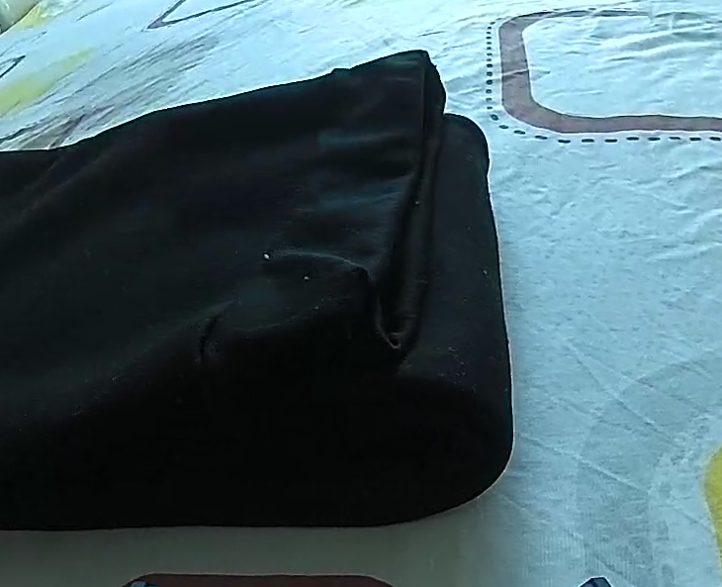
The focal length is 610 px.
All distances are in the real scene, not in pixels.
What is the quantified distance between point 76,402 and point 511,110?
0.272m

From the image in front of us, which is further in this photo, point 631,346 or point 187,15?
point 187,15

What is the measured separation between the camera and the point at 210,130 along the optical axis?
0.246m

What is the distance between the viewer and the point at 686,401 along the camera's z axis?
168 millimetres

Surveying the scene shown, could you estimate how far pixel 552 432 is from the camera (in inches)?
6.68

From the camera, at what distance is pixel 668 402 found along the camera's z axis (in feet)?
0.555

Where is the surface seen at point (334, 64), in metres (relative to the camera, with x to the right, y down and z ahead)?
(-0.020, -0.172, 0.432)

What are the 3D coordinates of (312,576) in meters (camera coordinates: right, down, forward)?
(-0.014, 0.075, 0.150)

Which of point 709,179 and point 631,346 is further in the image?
point 709,179

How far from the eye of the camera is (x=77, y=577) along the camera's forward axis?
0.533 feet

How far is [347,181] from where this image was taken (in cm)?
20.0

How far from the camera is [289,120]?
0.776 ft

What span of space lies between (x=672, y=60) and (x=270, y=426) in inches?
14.89

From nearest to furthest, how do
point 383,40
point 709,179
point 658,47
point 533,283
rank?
point 533,283
point 709,179
point 658,47
point 383,40

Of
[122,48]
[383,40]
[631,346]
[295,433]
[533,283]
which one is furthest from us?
[122,48]

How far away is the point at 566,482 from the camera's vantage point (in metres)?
0.157

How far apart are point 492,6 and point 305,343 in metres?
0.468

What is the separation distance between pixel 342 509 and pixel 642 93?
0.997 ft

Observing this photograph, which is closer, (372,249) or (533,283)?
(372,249)

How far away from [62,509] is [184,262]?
0.288 ft

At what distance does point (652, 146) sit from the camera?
0.278 meters

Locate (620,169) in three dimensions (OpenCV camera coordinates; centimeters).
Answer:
(12.0, -6.3, 26.7)

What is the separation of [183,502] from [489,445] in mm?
85
